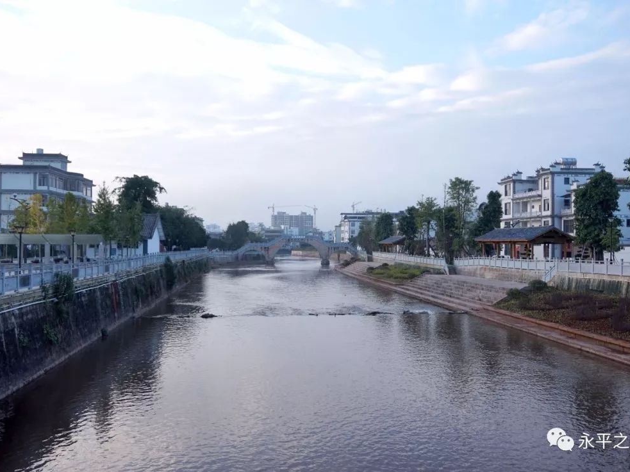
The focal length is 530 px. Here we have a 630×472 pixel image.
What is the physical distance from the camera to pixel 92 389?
20.0 meters

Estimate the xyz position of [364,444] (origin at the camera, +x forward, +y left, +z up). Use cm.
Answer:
(1485, -139, -584)

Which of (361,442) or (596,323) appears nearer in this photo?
(361,442)

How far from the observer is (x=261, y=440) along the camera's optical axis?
15.1 m

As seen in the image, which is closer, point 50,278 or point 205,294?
point 50,278

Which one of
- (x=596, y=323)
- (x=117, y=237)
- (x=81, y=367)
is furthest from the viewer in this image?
(x=117, y=237)

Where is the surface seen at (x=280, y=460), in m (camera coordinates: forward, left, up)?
(13.76, 0.89, -5.83)

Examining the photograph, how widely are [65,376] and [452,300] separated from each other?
31.4 m

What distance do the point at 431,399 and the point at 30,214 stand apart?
47159 mm

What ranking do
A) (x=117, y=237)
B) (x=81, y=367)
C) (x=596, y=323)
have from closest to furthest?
(x=81, y=367), (x=596, y=323), (x=117, y=237)

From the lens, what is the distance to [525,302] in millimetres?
35489

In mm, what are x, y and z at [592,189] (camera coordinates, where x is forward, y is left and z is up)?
(43131, -22753, 3831)

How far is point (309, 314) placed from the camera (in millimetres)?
39980

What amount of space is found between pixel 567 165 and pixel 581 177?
5.52 metres

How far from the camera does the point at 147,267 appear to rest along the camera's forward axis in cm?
4753

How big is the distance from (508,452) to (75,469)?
11.2 m

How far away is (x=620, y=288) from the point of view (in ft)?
102

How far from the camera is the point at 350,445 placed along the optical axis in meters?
14.8

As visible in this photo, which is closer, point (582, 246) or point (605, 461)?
point (605, 461)

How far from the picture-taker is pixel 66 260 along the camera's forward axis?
1767 inches

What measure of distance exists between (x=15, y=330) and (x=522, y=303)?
29.6m

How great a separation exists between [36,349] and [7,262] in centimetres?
2711

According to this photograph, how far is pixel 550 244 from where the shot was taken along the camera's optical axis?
62206mm
